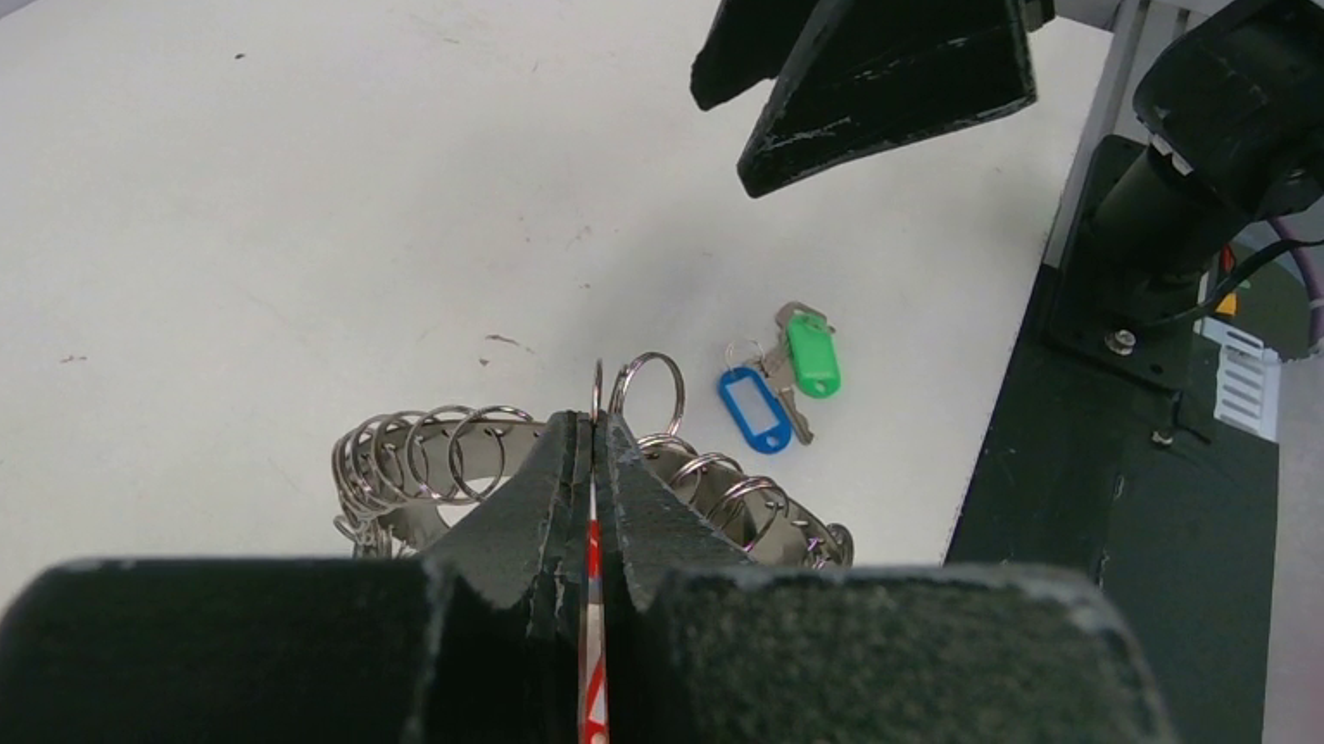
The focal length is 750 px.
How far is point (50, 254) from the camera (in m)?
0.410
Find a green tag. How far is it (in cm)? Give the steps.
Location: (813, 347)
Endpoints: (804, 313), (822, 397)
Size in the image = √((822 − 804)² + (397 − 313)²) = 86 px
Real size ≈ 4.7 cm
Distance from the camera = focal length × real size / size in the image = 750 × 4.7 / 86 = 41.0 cm
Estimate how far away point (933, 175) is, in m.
0.482
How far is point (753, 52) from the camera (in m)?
0.279
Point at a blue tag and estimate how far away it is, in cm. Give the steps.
Location: (741, 382)
Endpoints: (732, 368), (778, 449)
Size in the image = √((778 − 732)² + (449 − 368)²) = 93 px
Real size ≈ 4.7 cm
Distance from the camera = focal length × real size / size in the image = 750 × 4.7 / 93 = 37.9 cm
